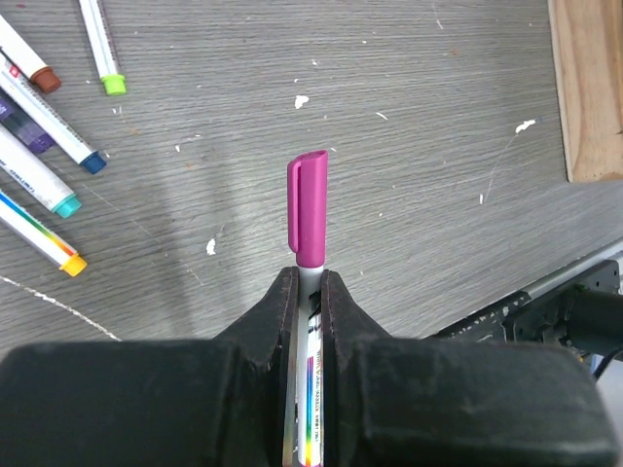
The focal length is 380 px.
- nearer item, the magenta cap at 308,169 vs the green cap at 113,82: The magenta cap
